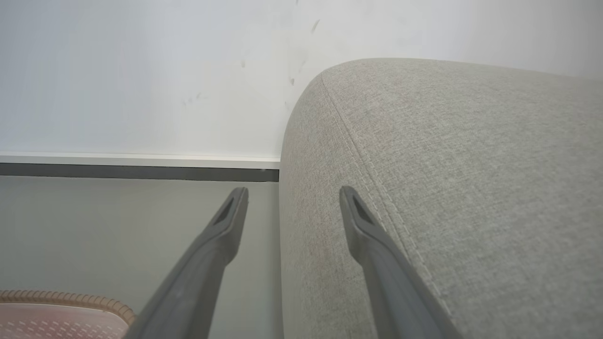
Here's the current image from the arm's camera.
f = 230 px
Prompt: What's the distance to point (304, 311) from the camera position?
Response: The camera is 13.9 cm from point (304, 311).

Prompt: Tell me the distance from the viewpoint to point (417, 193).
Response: Approximately 10.8 cm.

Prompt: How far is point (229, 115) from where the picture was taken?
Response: Its depth is about 45.4 cm.

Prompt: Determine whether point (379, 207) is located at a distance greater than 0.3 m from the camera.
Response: no

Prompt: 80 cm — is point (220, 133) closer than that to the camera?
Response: yes

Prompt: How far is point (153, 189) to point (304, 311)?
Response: Best guess: 50.1 cm.

